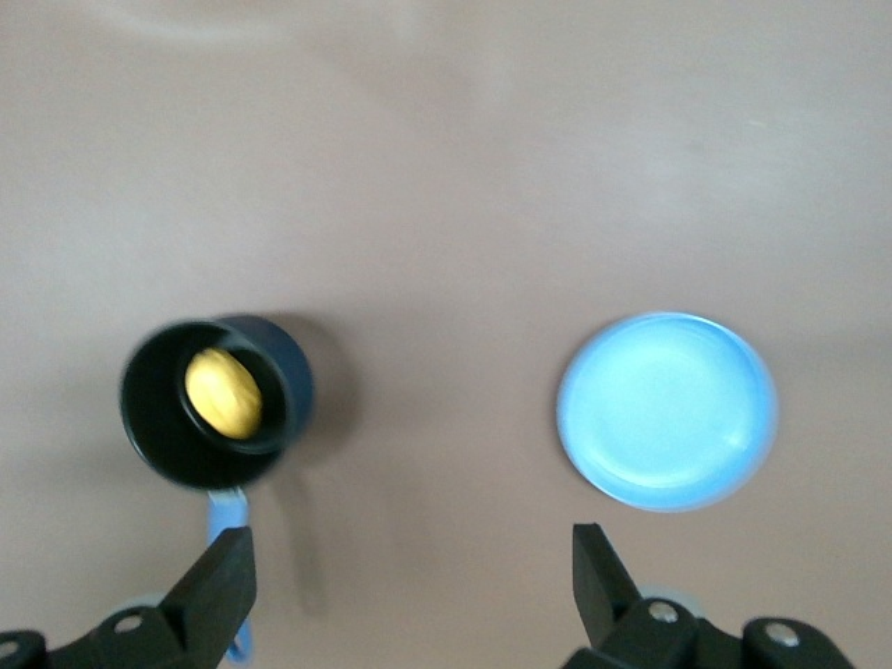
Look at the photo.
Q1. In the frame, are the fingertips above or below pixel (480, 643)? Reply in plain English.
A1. In the frame, the fingertips are above pixel (480, 643).

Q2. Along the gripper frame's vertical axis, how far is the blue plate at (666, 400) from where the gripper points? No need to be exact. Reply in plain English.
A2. For the arm to point straight at the blue plate at (666, 400), its up/down shift in the gripper frame is 2 inches down.

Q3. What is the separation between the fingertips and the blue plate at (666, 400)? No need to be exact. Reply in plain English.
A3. The distance separating the blue plate at (666, 400) from the fingertips is 17 inches.

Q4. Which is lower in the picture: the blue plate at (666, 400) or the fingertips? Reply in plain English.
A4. In the picture, the fingertips appear lower than the blue plate at (666, 400).

